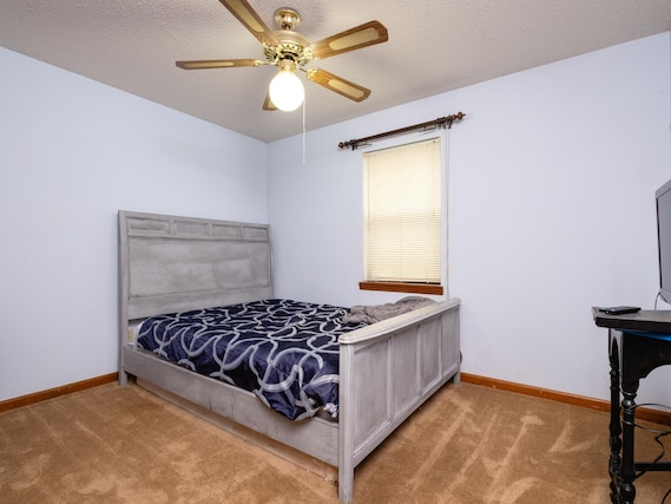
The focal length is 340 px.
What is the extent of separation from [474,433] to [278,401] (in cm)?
122

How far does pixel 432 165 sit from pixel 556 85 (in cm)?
102

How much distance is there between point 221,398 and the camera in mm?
2061

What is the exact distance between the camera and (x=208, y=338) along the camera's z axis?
2.24 metres

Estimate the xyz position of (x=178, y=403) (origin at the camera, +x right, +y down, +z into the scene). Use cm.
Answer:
(-113, 109, 245)

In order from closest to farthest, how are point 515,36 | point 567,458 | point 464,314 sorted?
point 567,458, point 515,36, point 464,314

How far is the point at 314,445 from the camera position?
64.6 inches

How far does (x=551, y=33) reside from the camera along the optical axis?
7.21 ft

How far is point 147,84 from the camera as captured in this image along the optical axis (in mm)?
2831

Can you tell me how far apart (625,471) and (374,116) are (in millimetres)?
3106

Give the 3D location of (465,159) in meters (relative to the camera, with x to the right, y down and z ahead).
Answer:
(1.09, -0.77, 2.90)

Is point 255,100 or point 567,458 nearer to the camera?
point 567,458

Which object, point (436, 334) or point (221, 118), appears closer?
point (436, 334)

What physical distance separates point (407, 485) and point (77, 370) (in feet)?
8.56

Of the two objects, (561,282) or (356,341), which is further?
(561,282)

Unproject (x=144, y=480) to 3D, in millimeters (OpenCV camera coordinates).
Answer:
(-921, 1101, 1631)

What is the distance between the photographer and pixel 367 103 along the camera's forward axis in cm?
319

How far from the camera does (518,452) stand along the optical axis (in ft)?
6.16

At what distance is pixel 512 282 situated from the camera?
2696 millimetres

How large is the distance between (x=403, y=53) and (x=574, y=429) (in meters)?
2.67

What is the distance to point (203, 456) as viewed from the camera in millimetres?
1839

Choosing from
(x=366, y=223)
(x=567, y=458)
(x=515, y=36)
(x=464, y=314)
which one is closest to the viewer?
(x=567, y=458)

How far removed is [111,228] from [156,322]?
3.05 ft
